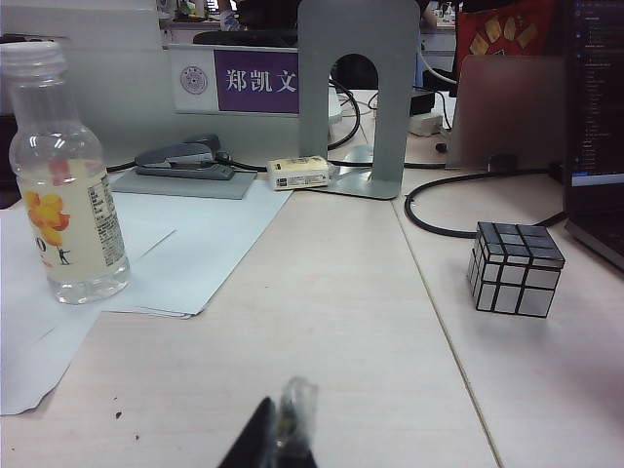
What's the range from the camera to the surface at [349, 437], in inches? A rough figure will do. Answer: 11
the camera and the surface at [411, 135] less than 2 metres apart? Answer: yes
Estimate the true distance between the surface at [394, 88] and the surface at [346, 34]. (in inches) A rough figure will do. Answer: 3
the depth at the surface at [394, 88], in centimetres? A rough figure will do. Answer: 57
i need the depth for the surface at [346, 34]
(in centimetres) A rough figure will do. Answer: 55
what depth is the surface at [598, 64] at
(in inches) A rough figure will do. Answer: 18
